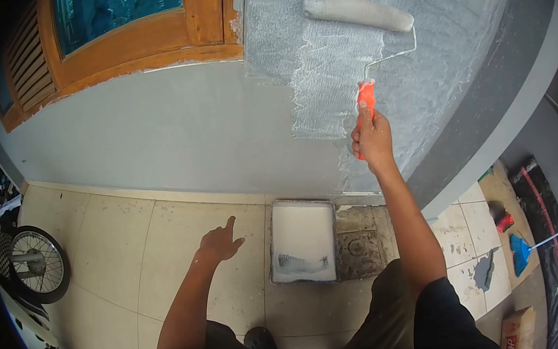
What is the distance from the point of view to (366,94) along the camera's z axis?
14.02 inches

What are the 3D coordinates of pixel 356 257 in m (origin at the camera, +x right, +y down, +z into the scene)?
(0.335, 0.367, 0.835)

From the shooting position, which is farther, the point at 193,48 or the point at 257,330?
the point at 257,330

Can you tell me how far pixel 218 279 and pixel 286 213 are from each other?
0.420 metres

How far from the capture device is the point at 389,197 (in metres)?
0.328

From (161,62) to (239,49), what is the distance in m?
0.220

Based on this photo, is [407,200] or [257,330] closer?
[407,200]

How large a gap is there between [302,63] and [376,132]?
0.847 ft

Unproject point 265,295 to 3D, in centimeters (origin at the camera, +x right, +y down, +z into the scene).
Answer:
(-6.6, 48.2, 74.5)

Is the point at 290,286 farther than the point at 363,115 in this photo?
Yes

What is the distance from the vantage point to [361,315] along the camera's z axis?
0.689 metres

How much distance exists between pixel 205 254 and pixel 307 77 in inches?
18.97

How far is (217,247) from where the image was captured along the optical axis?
0.447 metres

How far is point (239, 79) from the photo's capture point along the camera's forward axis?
0.497 meters

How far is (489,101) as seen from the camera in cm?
34.7

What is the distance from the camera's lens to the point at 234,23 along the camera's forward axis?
375 mm

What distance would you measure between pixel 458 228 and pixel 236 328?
4.429ft

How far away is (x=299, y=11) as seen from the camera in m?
0.351

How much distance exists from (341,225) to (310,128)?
0.521 meters

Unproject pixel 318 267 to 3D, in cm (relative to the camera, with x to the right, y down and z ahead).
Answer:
(15.2, 37.3, 78.0)

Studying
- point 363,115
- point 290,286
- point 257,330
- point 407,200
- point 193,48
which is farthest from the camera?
point 290,286

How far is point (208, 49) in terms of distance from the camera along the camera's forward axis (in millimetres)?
427

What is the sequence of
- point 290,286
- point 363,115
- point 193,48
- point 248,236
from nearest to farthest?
point 363,115 → point 193,48 → point 290,286 → point 248,236
